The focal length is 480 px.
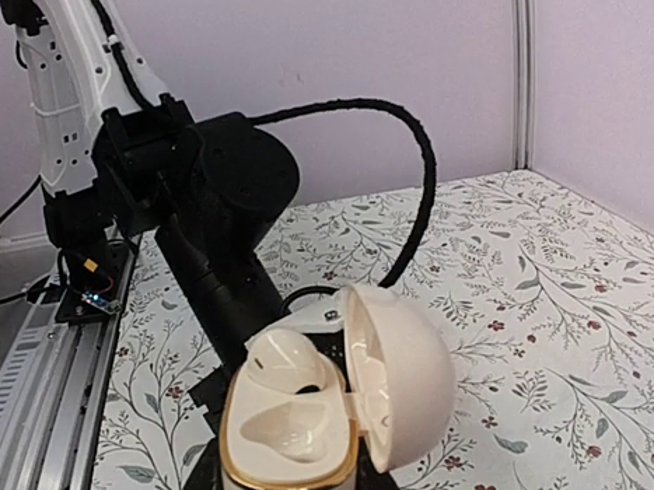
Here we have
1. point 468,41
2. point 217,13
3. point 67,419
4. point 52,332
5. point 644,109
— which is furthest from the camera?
point 468,41

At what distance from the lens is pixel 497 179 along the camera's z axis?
816 millimetres

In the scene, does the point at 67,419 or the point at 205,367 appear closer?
the point at 67,419

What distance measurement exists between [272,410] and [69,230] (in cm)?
50.9

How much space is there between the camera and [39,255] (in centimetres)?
66.6

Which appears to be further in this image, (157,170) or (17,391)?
(17,391)

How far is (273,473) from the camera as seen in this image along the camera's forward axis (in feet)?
0.213

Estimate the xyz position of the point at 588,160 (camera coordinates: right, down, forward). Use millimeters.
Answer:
(445, -135, 718)

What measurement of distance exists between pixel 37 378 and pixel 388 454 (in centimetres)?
45.7

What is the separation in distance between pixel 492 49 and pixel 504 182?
0.824 ft

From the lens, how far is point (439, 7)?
2.458 feet

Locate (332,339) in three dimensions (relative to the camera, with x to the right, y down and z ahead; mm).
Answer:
(3, 44, 222)

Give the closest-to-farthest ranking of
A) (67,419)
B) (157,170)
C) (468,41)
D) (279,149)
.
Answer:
1. (279,149)
2. (157,170)
3. (67,419)
4. (468,41)

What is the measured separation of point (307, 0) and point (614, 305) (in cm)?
61.9

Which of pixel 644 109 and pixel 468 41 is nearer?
pixel 644 109

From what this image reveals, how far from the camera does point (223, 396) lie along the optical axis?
10.48 inches

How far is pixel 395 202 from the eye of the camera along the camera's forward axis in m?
0.757

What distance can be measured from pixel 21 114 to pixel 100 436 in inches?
22.40

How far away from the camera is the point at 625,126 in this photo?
618 millimetres

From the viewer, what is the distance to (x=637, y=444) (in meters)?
0.296

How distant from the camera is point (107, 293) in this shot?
0.527 metres

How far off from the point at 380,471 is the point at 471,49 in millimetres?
856

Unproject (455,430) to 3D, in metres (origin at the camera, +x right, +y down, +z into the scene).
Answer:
(0.101, 0.144, 0.344)
